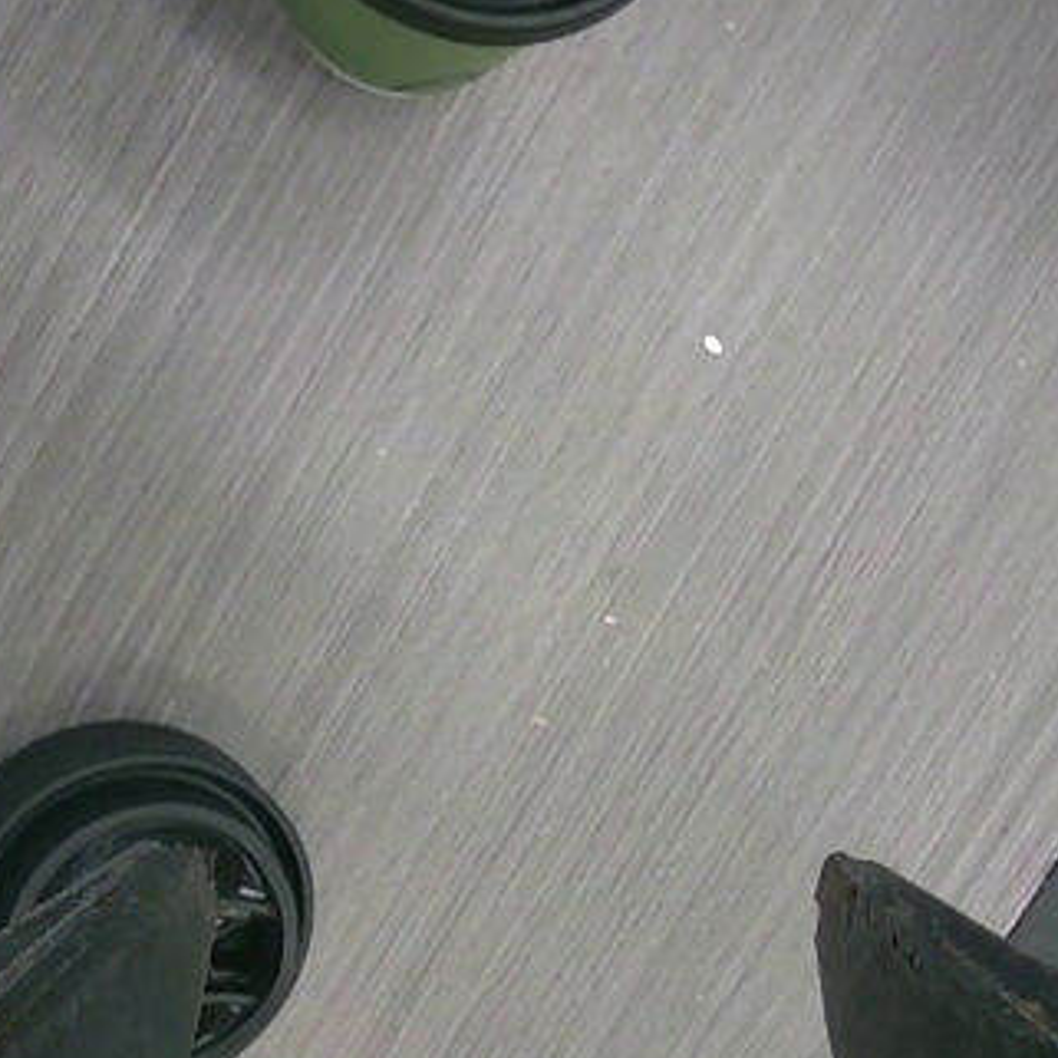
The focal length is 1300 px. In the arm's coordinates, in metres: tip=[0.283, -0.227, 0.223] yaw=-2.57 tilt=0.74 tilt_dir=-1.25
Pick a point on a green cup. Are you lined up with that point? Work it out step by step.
Green cup: at (413, 4)
Going straight down, the gripper lands at: (344, 653)
Gap right in the picture ≈ 0.004 m
Gap up in the picture ≈ 0.125 m
Picture right, in the arm's axes = (cos(yaw), sin(yaw)) = (cos(-2.57), sin(-2.57)) = (-0.841, -0.541)
Picture up, in the arm's axes = (-sin(yaw), cos(yaw)) = (0.541, -0.841)
Move = gap right × picture right + gap up × picture up = 0.004 × (-0.841, -0.541) + 0.125 × (0.541, -0.841) = (0.064, -0.107) m
Target = tip + move = (0.283, -0.227) + (0.064, -0.107) = (0.347, -0.334) m
Distance to move = √(0.064² + (-0.107)²) = 0.125 m
Lined up (within 0.02 m)? 0.125 ≥ 0.02, so no
